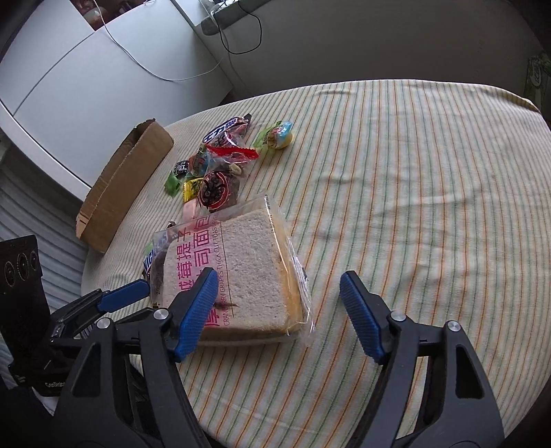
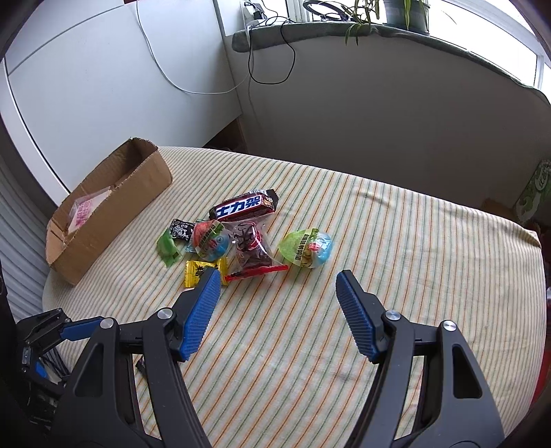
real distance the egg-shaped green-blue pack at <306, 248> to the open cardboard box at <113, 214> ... 26 cm
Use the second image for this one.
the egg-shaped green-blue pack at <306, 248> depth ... 18 cm
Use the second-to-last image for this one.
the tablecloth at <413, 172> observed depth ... 14 cm
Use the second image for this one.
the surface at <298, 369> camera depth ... 13 cm
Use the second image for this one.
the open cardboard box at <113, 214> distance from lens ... 23 cm
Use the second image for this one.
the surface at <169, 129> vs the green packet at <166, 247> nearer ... The green packet at <166, 247>
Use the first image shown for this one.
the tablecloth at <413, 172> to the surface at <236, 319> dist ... 16 cm
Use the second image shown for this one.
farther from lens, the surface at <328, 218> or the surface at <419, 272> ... The surface at <328, 218>
